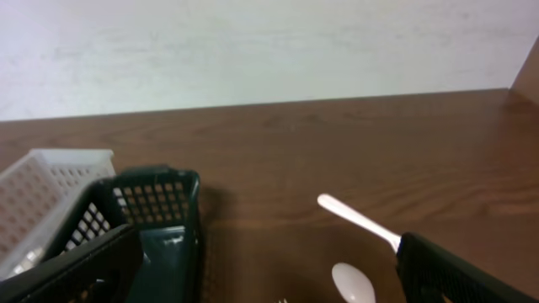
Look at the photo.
- Under 20 cm from my fingertips to the white spoon handle seen at (328, 202)?
- Nope
